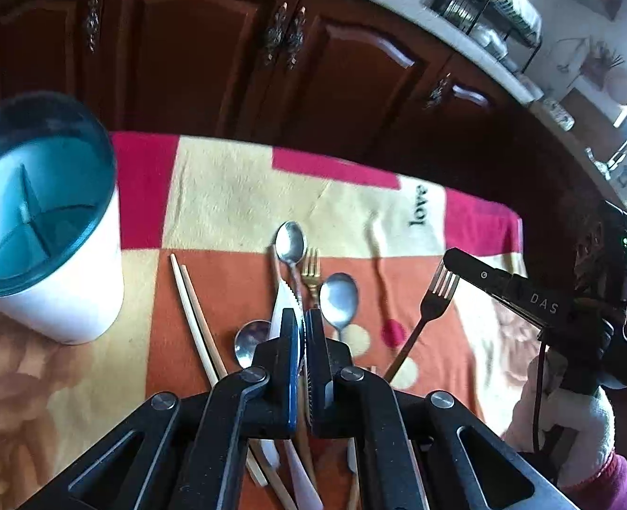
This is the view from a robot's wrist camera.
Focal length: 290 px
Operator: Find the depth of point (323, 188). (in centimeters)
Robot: Maybe 30.1 cm.
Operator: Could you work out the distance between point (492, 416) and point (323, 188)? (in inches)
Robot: About 13.2 in, straight-line.
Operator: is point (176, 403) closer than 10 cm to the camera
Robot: Yes
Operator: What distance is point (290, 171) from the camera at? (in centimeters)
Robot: Its depth is about 28.5 cm.
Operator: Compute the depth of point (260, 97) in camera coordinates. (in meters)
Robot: Its depth is about 0.599 m.
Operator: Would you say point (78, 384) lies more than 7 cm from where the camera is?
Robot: Yes
